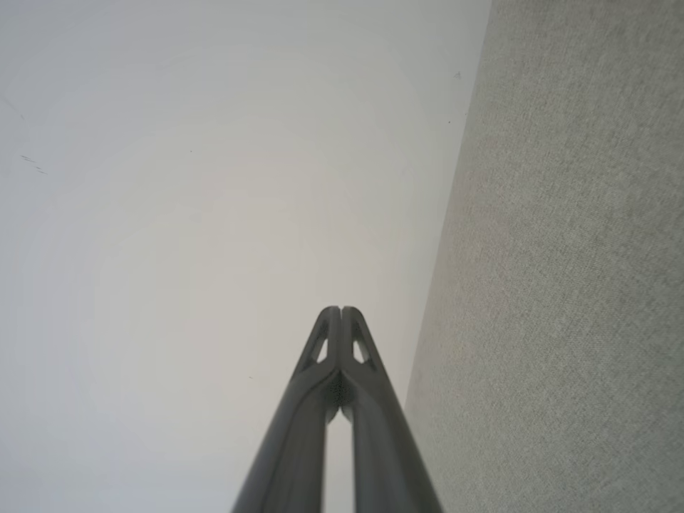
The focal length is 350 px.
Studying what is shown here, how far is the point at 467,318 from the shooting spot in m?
0.29

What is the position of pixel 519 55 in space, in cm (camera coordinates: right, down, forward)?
(11.3, -12.8, 23.1)

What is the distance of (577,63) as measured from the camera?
0.18m

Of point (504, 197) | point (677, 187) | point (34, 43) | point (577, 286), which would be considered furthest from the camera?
point (34, 43)

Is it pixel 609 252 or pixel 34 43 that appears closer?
pixel 609 252

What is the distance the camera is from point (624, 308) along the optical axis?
144 mm

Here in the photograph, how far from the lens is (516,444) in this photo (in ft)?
0.69

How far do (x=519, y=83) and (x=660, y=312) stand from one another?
0.542 feet

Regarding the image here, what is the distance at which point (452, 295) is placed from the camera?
1.063ft

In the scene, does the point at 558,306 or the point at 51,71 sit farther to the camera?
the point at 51,71

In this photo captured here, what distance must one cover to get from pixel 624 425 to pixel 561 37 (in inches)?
7.56

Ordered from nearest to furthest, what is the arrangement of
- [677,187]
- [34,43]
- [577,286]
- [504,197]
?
[677,187], [577,286], [504,197], [34,43]

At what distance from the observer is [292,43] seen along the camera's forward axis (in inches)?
20.75

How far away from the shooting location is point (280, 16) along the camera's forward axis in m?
0.52

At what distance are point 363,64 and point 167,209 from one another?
0.38m

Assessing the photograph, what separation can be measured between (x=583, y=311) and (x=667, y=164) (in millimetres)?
70

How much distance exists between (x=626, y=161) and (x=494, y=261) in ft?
0.37

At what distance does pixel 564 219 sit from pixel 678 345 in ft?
0.26

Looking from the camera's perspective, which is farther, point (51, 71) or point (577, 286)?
point (51, 71)

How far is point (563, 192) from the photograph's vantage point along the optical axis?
182 millimetres

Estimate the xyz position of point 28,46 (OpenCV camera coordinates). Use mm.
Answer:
(-430, -289, 477)

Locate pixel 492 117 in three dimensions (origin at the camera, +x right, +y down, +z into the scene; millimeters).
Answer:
(111, -102, 266)

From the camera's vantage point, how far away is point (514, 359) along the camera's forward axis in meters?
0.22
